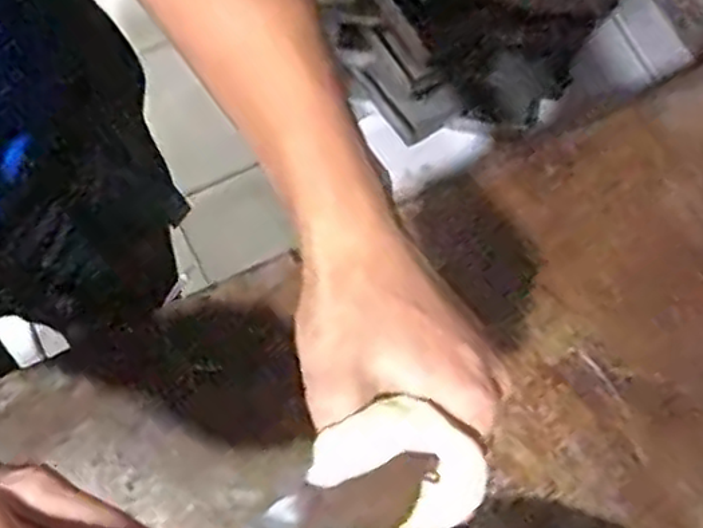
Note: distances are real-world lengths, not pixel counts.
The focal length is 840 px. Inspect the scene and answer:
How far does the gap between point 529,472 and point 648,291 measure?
0.189 metres

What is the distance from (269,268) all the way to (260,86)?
349mm

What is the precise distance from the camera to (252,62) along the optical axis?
356 millimetres

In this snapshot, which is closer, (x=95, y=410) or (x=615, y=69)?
(x=95, y=410)

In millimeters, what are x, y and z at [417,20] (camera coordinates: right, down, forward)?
(92, -351, 1264)

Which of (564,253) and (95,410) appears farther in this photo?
(564,253)

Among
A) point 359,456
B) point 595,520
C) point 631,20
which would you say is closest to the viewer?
point 359,456

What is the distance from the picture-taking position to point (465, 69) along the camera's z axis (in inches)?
54.29

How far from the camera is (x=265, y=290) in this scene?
693mm

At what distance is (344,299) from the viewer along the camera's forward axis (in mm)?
343

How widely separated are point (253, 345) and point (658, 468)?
1.098ft

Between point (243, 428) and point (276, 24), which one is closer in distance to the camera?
point (276, 24)

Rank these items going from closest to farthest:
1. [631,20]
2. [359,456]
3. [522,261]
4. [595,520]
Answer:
[359,456]
[595,520]
[522,261]
[631,20]

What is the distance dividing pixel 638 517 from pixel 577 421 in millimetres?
85

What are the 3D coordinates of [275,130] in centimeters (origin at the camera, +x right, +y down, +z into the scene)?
(-3.3, -5.6, 36.0)

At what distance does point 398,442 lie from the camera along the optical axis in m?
0.325

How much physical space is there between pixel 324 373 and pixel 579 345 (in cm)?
41.1

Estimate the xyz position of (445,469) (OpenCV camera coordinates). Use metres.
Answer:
(0.037, 0.082, 0.332)

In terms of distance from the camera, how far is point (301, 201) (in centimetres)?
35.6

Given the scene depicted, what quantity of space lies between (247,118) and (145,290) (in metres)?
0.354

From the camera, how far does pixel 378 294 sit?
0.347m

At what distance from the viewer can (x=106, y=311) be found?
2.231ft

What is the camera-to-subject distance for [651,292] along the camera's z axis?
2.374 feet
